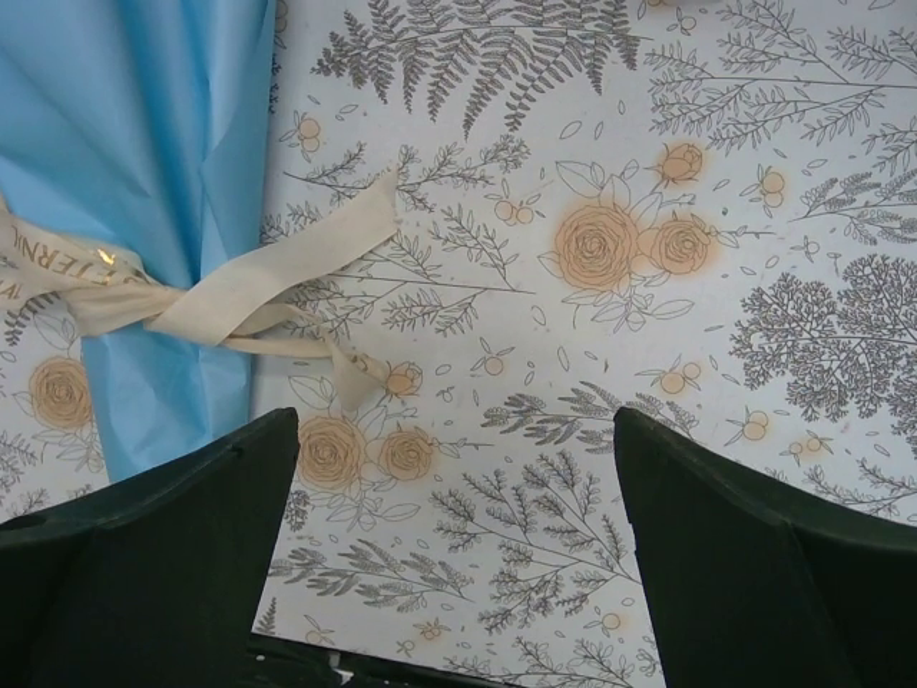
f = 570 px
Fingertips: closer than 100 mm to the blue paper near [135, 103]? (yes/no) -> No
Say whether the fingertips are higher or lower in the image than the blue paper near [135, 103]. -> In the image, the fingertips appear lower than the blue paper near [135, 103].
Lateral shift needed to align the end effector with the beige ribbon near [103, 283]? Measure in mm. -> Roughly 156 mm left.
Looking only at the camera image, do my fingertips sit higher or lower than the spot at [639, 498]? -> The fingertips are higher in the camera image.
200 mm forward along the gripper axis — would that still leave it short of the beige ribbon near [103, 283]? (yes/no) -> No
